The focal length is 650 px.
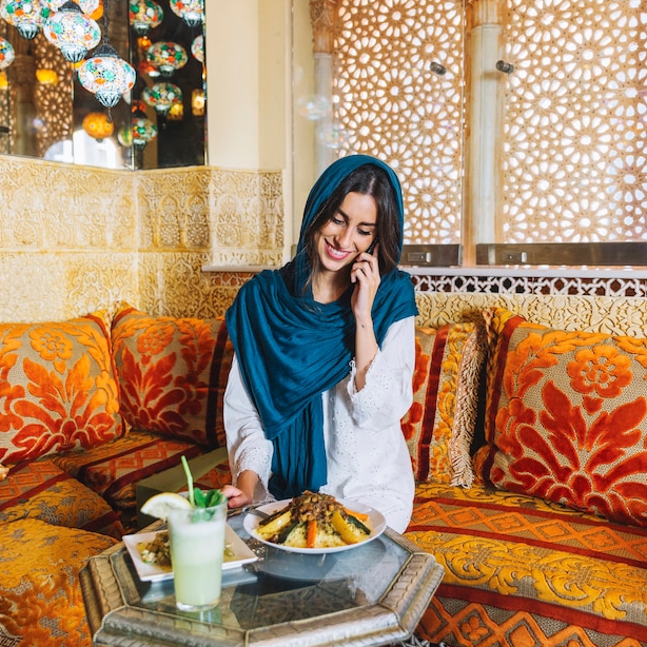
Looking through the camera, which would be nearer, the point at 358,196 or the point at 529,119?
the point at 358,196

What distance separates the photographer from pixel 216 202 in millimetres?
2871

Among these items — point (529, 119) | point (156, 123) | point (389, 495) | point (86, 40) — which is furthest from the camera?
point (156, 123)

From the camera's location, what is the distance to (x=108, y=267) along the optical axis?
2926 mm

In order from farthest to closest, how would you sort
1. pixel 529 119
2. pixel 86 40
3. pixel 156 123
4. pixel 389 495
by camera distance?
pixel 156 123, pixel 529 119, pixel 86 40, pixel 389 495

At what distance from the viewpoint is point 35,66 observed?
2.56m

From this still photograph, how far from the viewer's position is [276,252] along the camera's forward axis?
2945mm

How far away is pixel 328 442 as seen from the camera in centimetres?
168

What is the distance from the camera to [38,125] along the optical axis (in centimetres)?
258

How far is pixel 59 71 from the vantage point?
2641 millimetres

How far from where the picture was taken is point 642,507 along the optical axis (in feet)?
5.65

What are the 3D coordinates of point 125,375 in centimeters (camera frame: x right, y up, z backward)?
(-77, -20, -253)

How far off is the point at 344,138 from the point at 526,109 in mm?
800

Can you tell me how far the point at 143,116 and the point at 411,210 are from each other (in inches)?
51.0

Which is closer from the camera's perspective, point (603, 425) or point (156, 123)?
point (603, 425)

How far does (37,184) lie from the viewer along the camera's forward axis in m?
2.59

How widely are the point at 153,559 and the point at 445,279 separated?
163 cm

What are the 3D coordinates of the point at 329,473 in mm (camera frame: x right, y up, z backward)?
(15, -384, -1668)

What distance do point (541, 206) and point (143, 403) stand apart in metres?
1.70

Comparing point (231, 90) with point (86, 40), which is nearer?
point (86, 40)

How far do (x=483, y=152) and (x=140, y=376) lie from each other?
161 cm

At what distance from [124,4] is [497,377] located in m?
2.32

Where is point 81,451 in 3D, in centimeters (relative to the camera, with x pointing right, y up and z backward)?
(-87, -46, -236)
